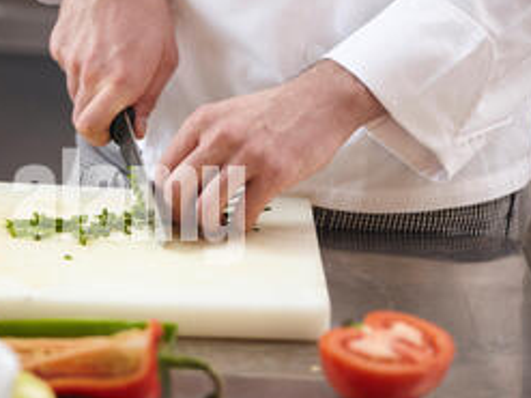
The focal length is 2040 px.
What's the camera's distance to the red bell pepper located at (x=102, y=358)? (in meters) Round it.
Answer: 1.26
